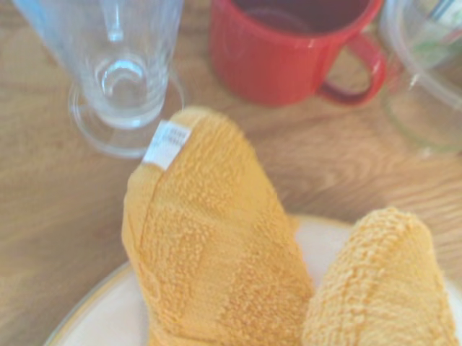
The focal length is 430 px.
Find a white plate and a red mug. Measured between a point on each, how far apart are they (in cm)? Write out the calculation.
White plate: at (102, 317), depth ~ 20.7 cm
Red mug: at (289, 50), depth ~ 22.1 cm
Difference in the image plane ~ 15.9 cm
Depth difference = 22.1 - 20.7 = 1.4 cm
Total distance = sqrt(difference in the image plane**2 + depth difference**2) = sqrt(15.9**2 + 1.4**2) = 16.0 cm
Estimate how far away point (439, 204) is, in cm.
27.4
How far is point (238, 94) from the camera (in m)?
0.280
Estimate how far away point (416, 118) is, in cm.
26.8
